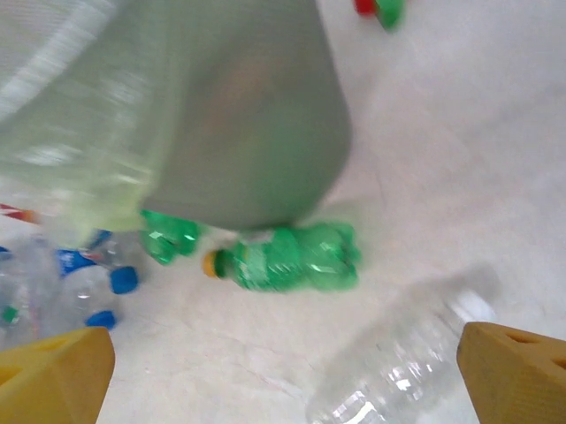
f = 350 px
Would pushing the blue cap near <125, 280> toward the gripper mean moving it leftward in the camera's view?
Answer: No
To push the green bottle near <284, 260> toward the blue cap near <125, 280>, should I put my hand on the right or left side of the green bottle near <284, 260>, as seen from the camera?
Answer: Right
